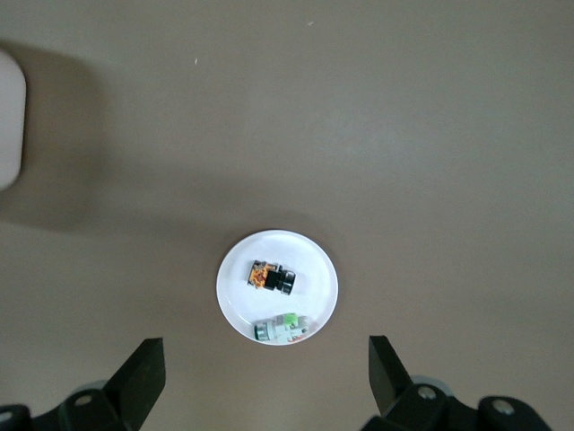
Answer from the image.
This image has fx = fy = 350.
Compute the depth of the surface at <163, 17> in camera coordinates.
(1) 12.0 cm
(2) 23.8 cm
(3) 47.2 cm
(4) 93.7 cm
3
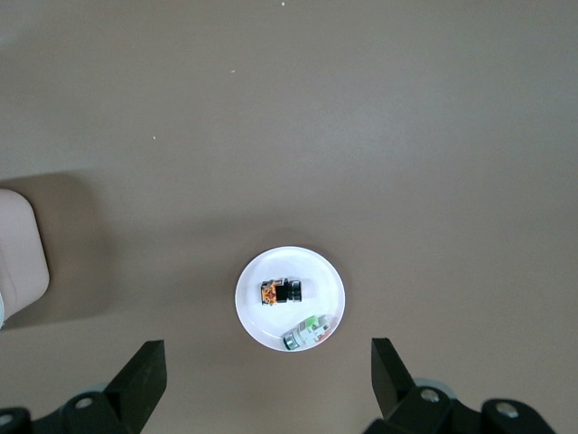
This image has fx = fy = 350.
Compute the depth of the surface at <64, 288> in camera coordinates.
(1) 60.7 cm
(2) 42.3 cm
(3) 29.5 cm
1
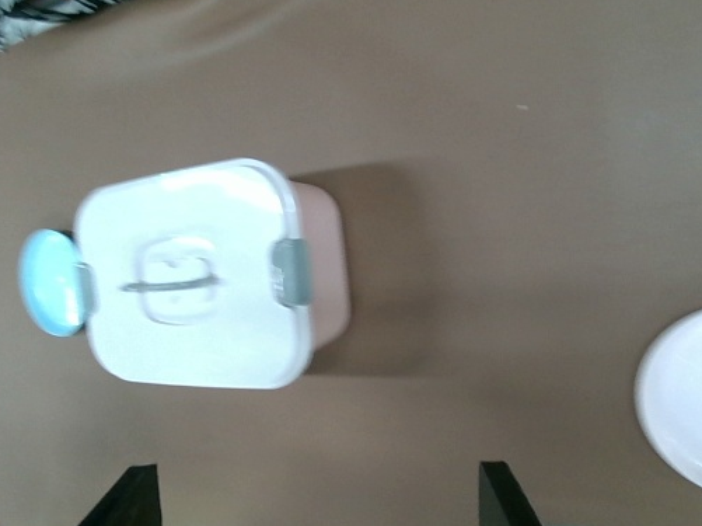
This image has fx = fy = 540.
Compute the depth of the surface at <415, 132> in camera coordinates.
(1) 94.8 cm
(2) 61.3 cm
2
